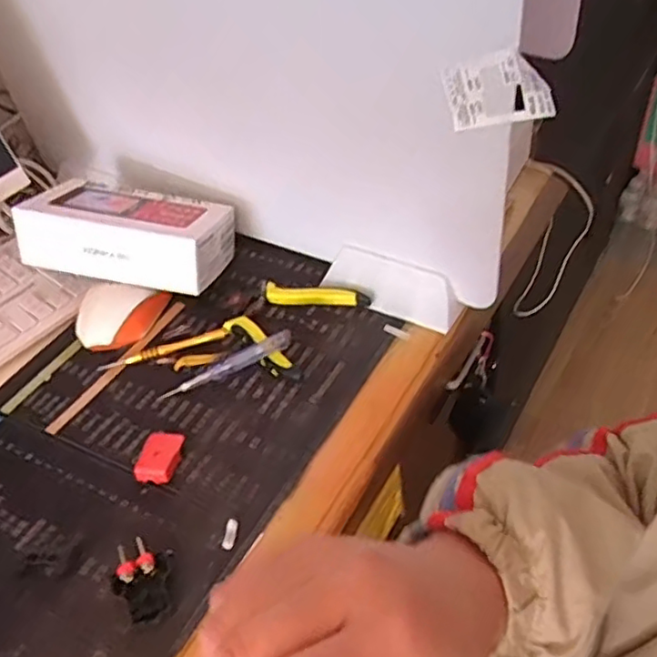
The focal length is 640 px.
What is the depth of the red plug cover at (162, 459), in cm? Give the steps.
Opposite edges: (170, 433), (147, 484)
Real span across the line of sight: about 4.4 cm
Span in the image = sqrt((170 - 147)^2 + (484 - 433)^2) = 56 px
Depth = focal length * real span / span in the image = 640 * 4.4 / 56 = 50.3 cm
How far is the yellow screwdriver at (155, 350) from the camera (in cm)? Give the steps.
Opposite edges: (97, 370), (229, 332)
Real span across the line of sight: about 12.5 cm
Span in the image = sqrt((229 - 97)^2 + (370 - 332)^2) = 137 px
Depth = focal length * real span / span in the image = 640 * 12.5 / 137 = 58.4 cm
